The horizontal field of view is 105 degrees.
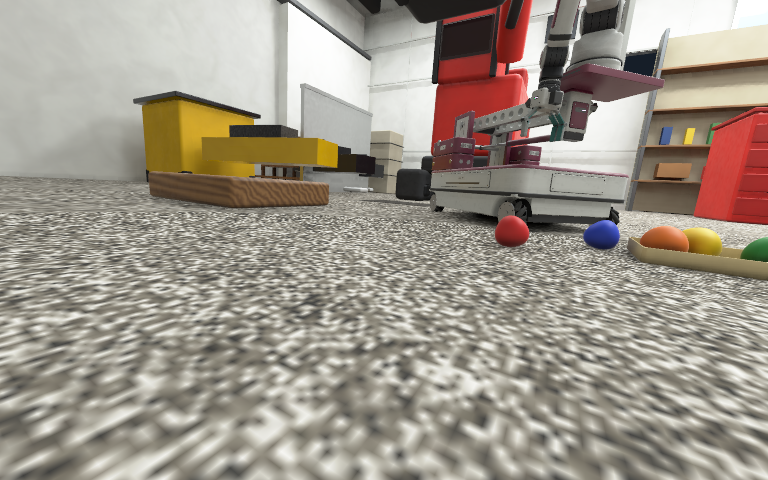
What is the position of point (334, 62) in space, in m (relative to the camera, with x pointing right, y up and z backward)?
(-0.996, 3.572, -5.954)

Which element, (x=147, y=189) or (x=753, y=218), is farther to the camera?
(x=753, y=218)

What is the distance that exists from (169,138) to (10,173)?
1424 millimetres

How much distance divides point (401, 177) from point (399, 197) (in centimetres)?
21.7

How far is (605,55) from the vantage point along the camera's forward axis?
3.237 feet

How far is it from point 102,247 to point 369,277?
44.7cm

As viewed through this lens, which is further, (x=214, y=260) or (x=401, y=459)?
(x=214, y=260)

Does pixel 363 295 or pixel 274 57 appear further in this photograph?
pixel 274 57

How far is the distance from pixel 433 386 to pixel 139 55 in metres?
4.981

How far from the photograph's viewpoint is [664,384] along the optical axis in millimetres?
213

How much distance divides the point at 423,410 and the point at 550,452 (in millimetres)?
66

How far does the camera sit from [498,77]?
2982 mm

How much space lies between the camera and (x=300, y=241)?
2.092ft

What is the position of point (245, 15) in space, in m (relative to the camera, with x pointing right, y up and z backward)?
(-2.118, 3.433, -4.525)

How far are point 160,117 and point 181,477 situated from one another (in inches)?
156.16

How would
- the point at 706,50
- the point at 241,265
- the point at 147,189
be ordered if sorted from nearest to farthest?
the point at 241,265, the point at 147,189, the point at 706,50

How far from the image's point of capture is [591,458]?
0.148m

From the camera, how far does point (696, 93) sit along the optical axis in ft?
13.761

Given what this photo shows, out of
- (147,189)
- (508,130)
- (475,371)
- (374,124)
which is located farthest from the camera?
(374,124)

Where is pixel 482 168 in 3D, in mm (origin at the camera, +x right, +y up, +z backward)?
(415, 302, -1248)

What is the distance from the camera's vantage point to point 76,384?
0.176 metres

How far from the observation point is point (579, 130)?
112.3 cm

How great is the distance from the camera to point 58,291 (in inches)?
11.97
